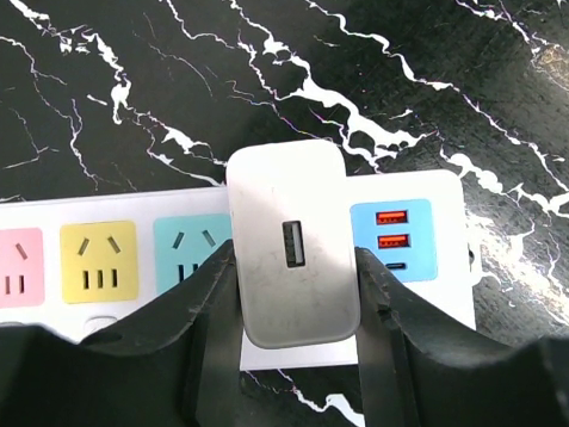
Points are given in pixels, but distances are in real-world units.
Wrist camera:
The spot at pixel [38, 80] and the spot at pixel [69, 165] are 48 mm apart.
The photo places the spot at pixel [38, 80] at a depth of 242 mm.
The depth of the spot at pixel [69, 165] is 239 mm.
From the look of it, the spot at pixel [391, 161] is 222 mm from the camera.
